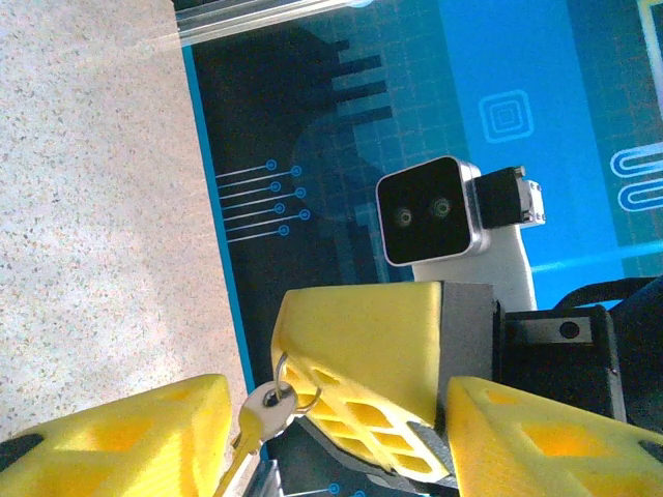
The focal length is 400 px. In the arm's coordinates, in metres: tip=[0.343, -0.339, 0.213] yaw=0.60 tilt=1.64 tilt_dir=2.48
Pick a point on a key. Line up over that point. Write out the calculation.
Key: at (265, 416)
Spot straight below the gripper: (336, 395)
Offset right in the image ≈ 0.003 m
Offset up in the image ≈ 0.002 m
Image right, in the arm's axes = (cos(yaw), sin(yaw)) = (cos(0.60), sin(0.60)) = (0.825, 0.565)
Image up, in the arm's axes = (-sin(yaw), cos(yaw)) = (-0.565, 0.825)
Move = offset right × image right + offset up × image up = 0.003 × (0.825, 0.565) + 0.002 × (-0.565, 0.825) = (0.001, 0.003) m
New position = tip + move = (0.343, -0.339) + (0.001, 0.003) = (0.344, -0.336) m
Length of the move = √(0.001² + 0.003²) = 0.003 m
Lined up already (within 0.02 m)? 0.003 < 0.02, so yes
